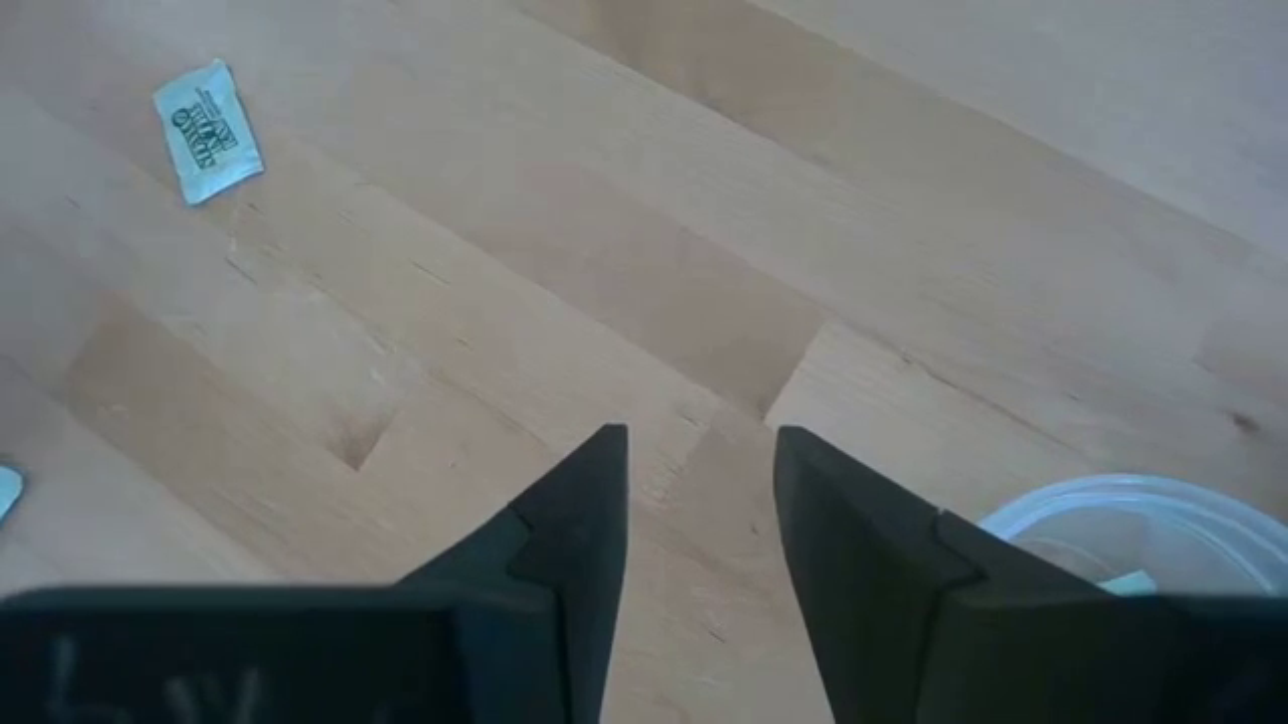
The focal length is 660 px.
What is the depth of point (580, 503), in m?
0.078
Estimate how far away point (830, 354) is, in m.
0.232
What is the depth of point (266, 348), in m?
0.253
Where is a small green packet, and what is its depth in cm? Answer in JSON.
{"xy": [204, 117], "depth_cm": 27.7}
